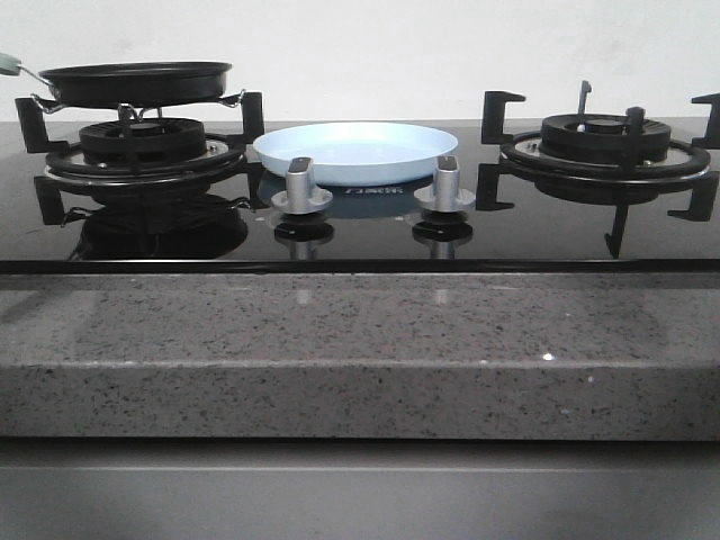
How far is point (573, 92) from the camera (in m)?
0.768
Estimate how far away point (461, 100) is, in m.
0.771
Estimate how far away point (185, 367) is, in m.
0.234
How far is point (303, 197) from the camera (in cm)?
34.8
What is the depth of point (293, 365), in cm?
23.4
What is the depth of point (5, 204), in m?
0.848
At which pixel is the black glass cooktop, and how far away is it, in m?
(366, 230), 0.852 m
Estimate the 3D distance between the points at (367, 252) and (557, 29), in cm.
40.8
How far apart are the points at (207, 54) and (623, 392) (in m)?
0.708
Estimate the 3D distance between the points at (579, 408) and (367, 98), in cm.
62.1
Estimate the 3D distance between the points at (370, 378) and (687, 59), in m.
0.753
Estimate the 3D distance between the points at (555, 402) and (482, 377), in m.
0.035
